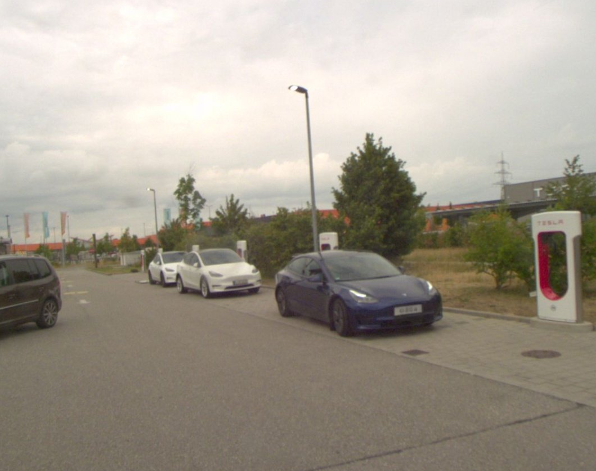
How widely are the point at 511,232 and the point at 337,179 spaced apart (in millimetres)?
11413

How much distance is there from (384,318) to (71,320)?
879 centimetres

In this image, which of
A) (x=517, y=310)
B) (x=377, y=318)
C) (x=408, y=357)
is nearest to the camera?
(x=408, y=357)

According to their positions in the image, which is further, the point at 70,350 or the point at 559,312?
the point at 70,350

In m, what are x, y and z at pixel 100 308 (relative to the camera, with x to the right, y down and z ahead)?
(-6.23, 2.30, 15.53)

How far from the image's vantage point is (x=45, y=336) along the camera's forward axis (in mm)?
10485

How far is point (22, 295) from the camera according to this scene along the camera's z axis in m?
9.95

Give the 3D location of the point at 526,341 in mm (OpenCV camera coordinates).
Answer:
(3475, 1650, 8102)

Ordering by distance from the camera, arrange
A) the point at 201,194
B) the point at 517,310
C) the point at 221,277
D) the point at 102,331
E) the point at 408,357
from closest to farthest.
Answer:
the point at 408,357
the point at 517,310
the point at 102,331
the point at 221,277
the point at 201,194

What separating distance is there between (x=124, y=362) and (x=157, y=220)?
28906 mm

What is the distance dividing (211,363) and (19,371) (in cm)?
292

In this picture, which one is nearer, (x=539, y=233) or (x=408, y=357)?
(x=408, y=357)

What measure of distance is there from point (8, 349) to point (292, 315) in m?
5.63

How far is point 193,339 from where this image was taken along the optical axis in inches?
384

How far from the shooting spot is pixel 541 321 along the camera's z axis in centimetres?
836

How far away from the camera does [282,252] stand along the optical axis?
22.2 m

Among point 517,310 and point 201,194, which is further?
point 201,194

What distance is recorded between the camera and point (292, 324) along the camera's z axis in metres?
11.1

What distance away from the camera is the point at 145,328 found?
1112 centimetres

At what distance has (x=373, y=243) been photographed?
1765 centimetres

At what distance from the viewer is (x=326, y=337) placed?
9.38m

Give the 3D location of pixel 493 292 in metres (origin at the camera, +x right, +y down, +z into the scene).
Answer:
(4.50, 1.36, 12.30)

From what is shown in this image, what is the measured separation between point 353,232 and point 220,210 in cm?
2532
